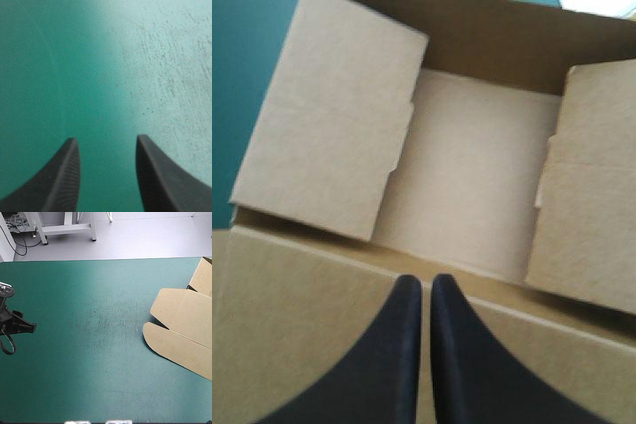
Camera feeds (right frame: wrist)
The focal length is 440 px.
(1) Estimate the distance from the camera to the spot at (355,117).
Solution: 31.6 centimeters.
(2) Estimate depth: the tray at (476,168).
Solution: 38.7 centimeters.
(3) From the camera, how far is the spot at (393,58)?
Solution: 32.8 centimeters.
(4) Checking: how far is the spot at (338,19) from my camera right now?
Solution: 31.5 centimeters.
